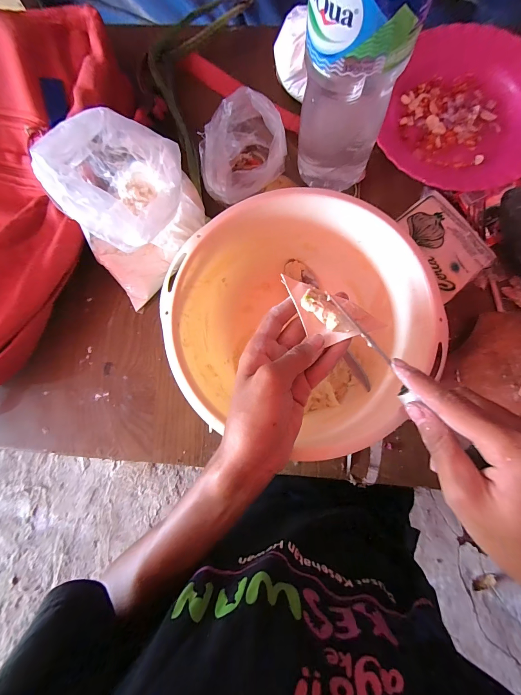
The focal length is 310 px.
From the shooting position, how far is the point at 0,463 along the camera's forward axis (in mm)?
1121

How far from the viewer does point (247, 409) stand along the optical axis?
0.696ft

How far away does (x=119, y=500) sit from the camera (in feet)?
3.509

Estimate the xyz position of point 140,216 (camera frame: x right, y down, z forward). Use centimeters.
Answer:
(-11.2, -12.2, 28.5)

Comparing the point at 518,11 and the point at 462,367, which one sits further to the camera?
the point at 518,11

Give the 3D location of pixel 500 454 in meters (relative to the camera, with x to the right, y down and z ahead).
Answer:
(0.133, 0.059, 0.170)

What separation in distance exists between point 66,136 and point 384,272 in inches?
12.97

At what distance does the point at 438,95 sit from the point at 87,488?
4.551ft

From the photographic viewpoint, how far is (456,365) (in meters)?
0.346

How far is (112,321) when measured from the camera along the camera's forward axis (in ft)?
1.273

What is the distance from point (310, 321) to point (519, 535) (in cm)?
18.1

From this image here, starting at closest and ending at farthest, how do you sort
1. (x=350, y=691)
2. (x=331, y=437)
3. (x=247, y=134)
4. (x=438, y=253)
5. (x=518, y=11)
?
(x=350, y=691) → (x=331, y=437) → (x=438, y=253) → (x=247, y=134) → (x=518, y=11)

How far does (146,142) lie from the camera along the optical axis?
0.928 feet

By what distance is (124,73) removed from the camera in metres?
0.410

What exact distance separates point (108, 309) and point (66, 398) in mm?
122

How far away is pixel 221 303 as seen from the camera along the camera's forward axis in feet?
1.165

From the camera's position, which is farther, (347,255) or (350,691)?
(347,255)

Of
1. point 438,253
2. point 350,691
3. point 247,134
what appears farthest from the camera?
point 247,134

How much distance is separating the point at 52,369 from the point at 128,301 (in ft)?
0.427

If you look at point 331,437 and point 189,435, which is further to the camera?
point 189,435

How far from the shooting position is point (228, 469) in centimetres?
21.3

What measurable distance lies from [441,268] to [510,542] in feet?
0.828

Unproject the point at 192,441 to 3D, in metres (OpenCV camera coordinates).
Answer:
(-0.080, 0.110, 0.359)
